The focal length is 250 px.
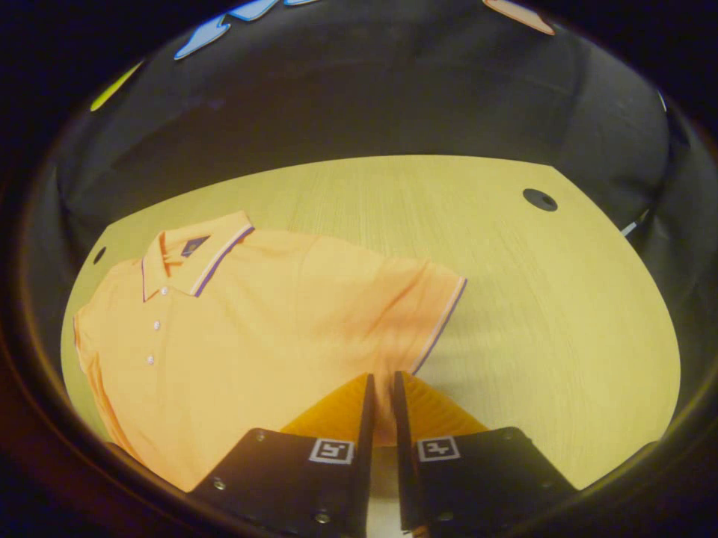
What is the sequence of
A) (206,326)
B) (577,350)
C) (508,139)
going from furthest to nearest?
1. (508,139)
2. (206,326)
3. (577,350)

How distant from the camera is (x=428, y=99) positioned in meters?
0.255

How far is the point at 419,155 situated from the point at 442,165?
53mm

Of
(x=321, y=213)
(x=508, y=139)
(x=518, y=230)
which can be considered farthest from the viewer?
(x=508, y=139)

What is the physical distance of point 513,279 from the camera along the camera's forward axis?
0.565 ft

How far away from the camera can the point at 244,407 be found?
122 mm

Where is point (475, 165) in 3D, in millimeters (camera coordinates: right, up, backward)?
(185, 195, -323)

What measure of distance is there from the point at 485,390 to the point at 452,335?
0.050 meters

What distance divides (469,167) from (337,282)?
11.72 inches

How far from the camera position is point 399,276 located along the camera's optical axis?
188 millimetres

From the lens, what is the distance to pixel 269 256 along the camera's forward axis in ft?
0.734

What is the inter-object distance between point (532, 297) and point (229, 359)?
9.62 inches

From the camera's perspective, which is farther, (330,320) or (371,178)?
(371,178)

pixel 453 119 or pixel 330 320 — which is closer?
pixel 330 320

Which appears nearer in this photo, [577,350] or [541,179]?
[577,350]

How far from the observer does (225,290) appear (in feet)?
0.654

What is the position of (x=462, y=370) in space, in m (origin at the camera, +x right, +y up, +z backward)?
(0.065, -0.075, -0.130)

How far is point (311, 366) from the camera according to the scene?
0.147 m

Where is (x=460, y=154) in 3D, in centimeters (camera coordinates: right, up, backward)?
(17.1, 23.1, -34.7)

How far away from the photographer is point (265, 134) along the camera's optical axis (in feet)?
1.005

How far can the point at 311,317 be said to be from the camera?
174mm

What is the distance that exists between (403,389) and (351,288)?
10.0 centimetres

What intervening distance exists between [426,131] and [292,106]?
21.5 centimetres
